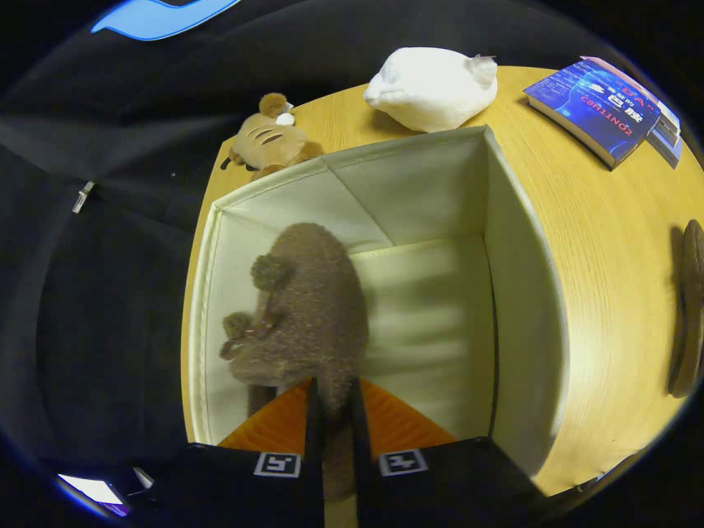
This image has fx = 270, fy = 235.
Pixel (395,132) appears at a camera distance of 359 millimeters.
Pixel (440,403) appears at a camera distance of 218 millimeters.
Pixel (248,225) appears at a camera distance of 209 millimeters.
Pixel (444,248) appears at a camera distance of 265 millimeters.
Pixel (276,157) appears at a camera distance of 366 millimeters.
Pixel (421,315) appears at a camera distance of 256 millimeters.
